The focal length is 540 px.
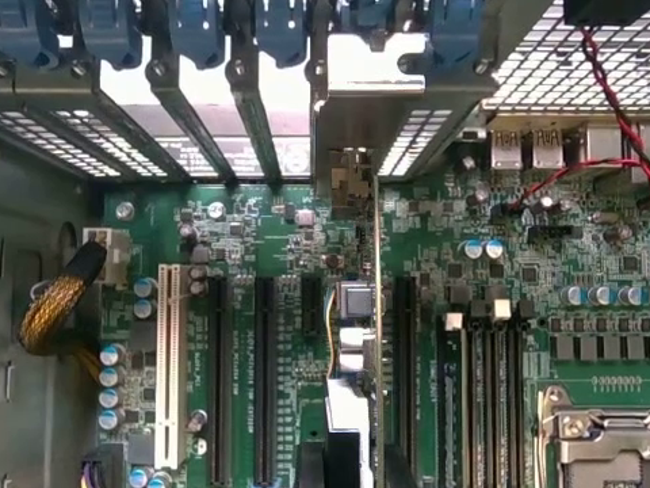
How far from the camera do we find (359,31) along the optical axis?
13.4 centimetres

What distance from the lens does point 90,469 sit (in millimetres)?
205

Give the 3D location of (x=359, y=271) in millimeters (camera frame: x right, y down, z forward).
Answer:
(15, 13, 241)

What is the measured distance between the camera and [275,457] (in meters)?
0.23

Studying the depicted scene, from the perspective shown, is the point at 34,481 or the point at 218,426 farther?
the point at 218,426

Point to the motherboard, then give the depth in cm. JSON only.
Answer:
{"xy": [553, 267], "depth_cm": 24.4}

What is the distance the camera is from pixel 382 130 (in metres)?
0.17

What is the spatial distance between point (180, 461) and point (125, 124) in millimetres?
144

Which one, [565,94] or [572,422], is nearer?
[565,94]

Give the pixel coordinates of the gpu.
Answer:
[350,323]

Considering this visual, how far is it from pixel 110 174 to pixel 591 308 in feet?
0.72

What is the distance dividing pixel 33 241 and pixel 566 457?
235 millimetres

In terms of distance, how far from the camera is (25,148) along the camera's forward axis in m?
0.18

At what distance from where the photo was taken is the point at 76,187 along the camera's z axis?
0.754 ft

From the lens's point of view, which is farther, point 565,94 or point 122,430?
point 122,430

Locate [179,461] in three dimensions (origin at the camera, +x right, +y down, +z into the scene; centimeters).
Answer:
(-6.3, 9.3, 22.4)

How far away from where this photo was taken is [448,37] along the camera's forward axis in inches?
4.95

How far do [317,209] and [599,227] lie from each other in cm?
12.9

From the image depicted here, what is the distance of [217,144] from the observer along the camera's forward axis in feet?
0.62
